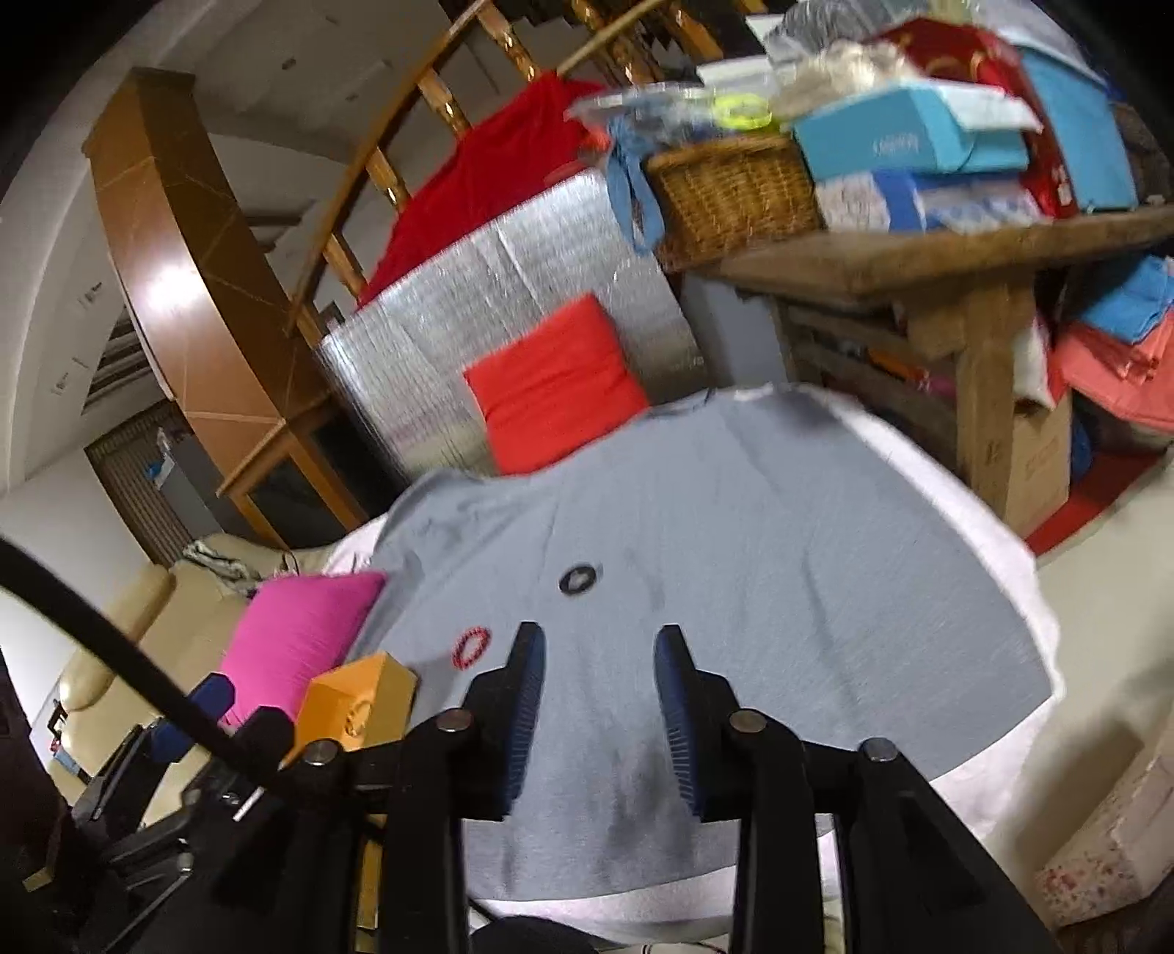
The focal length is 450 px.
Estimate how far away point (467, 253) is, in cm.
101.4
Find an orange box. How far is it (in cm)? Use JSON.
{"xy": [376, 710], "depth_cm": 47.6}
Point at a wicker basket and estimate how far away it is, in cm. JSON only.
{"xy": [727, 194], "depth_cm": 59.7}
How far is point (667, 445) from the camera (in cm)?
78.6
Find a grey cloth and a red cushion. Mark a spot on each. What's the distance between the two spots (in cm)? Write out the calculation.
Grey cloth: pixel (813, 581), depth: about 40.1 cm
Red cushion: pixel (556, 389), depth: about 107.7 cm
Gap in the image plane: about 48.5 cm
Depth gap = 107.7 - 40.1 = 67.6 cm
Total distance = sqrt(gap in the image plane^2 + depth gap^2) = sqrt(48.5^2 + 67.6^2) = 83.2 cm
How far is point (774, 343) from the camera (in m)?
1.161
